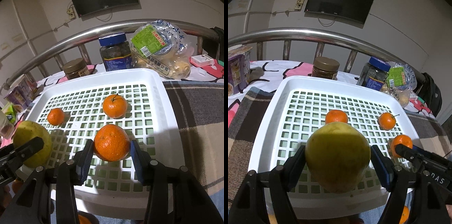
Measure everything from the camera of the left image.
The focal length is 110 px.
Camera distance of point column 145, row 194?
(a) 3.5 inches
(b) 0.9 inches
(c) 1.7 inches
a
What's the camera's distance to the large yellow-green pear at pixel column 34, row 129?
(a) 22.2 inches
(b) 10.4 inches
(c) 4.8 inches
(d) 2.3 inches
c
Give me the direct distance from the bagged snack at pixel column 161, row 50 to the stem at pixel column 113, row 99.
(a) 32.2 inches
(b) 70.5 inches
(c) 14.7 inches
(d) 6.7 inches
d
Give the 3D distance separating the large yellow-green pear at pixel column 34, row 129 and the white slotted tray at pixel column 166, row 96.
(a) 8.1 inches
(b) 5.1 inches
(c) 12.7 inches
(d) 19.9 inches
a
